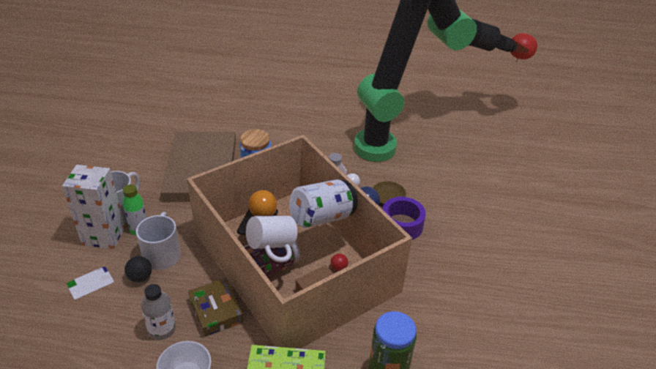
The spot at pixel 251,243 sits 1.25 m from the camera.
From the lens, the ball at 138,269 is about 1.29 m away.
The depth at the card at 89,282 is 1.32 m.
